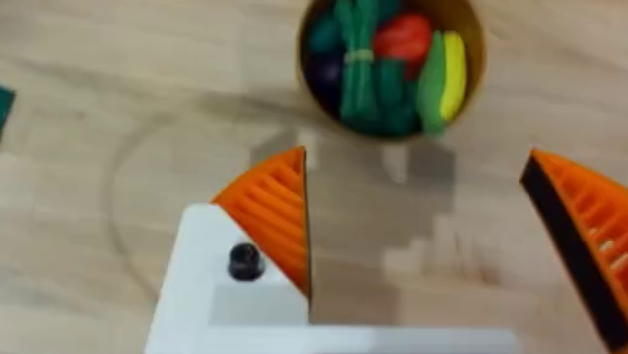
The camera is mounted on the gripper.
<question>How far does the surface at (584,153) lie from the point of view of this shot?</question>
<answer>15.7 in</answer>
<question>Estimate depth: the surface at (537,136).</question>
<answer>15.7 in</answer>
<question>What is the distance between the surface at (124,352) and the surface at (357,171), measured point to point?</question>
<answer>9.6 in</answer>
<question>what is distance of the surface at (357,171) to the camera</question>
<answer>15.3 in</answer>
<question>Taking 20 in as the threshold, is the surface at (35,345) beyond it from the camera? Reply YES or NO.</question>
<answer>NO</answer>
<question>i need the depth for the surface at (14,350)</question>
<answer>14.5 in</answer>
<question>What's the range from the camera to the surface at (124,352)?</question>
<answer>14.7 in</answer>
